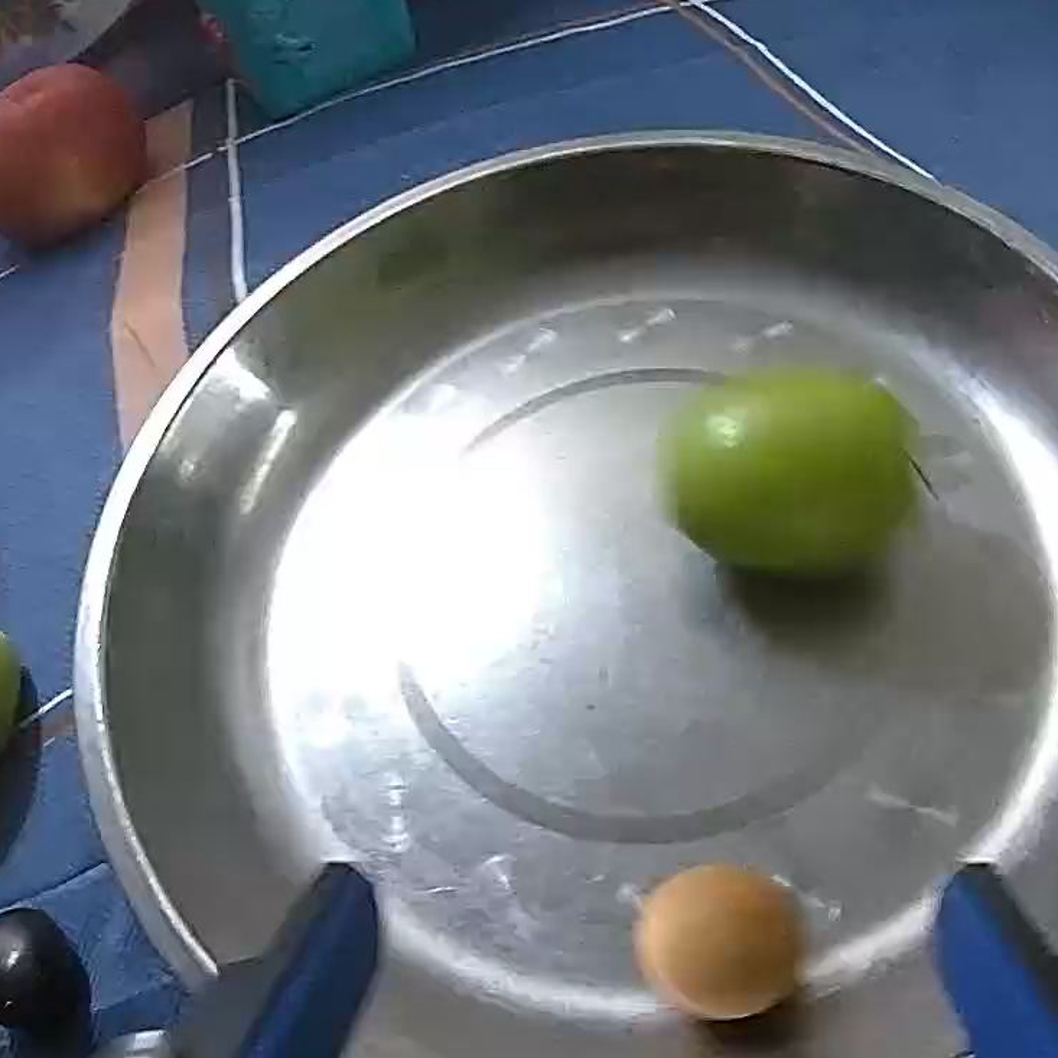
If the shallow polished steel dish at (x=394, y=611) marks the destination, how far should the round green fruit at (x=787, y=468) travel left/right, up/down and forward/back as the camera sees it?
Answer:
left by 0.081 meters, down by 0.025 meters and forward by 0.031 meters
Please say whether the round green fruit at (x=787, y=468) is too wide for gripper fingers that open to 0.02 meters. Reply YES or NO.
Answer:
YES
